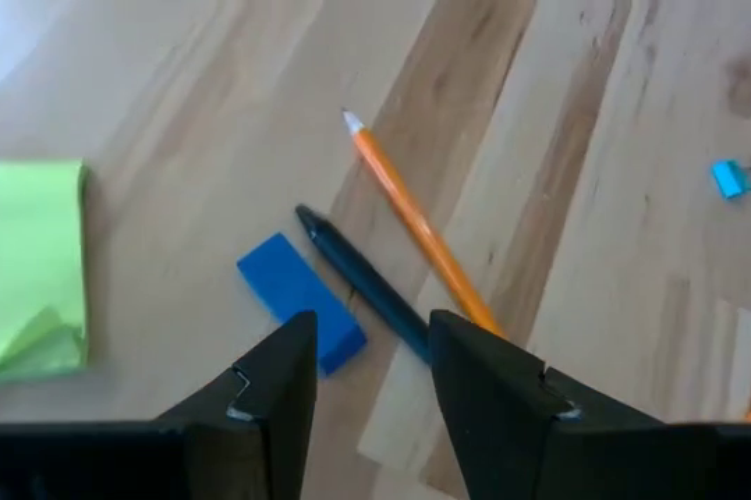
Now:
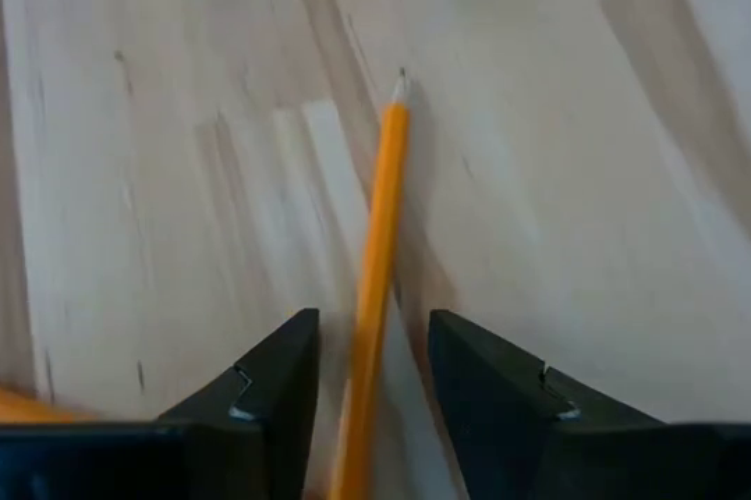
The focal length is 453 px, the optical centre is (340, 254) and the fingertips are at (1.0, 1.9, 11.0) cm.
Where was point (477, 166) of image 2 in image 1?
out of view
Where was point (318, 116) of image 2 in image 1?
[746, 322]
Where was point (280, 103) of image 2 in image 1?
[726, 297]
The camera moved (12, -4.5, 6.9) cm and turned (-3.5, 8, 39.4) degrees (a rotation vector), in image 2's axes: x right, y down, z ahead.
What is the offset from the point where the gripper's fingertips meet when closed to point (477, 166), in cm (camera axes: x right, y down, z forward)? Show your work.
Same point in image 1: out of view, so can't triangulate
Depth ≈ 12.6 cm
Right of the camera = (x − centre x) × depth ÷ focal length = (477 − 340) × 12.6 ÷ 453 = 3.8 cm
Down from the camera = (y − centre y) × depth ÷ focal length = (166 − 254) × 12.6 ÷ 453 = -2.4 cm
From the fingertips = (right, down, depth) − fingertips = (3.8, -2.4, 12.6) − (1.0, 1.9, 11.0) = (2.8, -4.3, 1.6) cm
Would closing now pinch that exact spot? no
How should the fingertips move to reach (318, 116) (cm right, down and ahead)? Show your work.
Same point in image 1: (746, 322)
Lens distortion: small
Without the rotation = (746, 322) rotated by (3.5, -8, -39.4) degrees = (599, 63)
Parallax in x = 599 − 318 = 281 px
Pixels from centre = 599 − 340 = 259 px
Depth = (focal length × move right − pixels from centre × move ahead) ÷ parallax = (453 × 12 − 259 × 6.9) ÷ 281 = (5436 − 1787.1) ÷ 281 = 3648.9 ÷ 281 = 13.0 cm
Right of the camera = (x − centre x) × depth ÷ focal length = (318 − 340) × 13.0 ÷ 453 = -0.6 cm
Down from the camera = (y − centre y) × depth ÷ focal length = (116 − 254) × 13.0 ÷ 453 = -4.0 cm
From the fingertips = (right, down, depth) − fingertips = (-0.6, -4.0, 13.0) − (1.0, 1.9, 11.0) = (-1.6, -5.9, 2.0) cm
Would closing now pinch that exact spot? no
